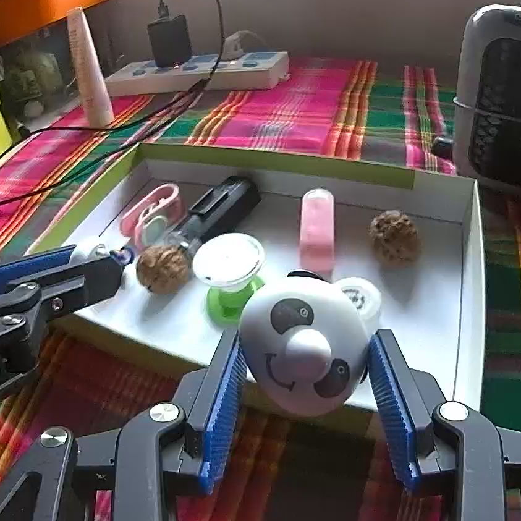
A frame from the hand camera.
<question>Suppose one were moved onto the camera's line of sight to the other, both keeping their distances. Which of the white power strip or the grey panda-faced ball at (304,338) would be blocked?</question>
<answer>The white power strip.</answer>
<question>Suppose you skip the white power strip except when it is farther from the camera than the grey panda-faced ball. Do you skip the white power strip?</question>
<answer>No.</answer>
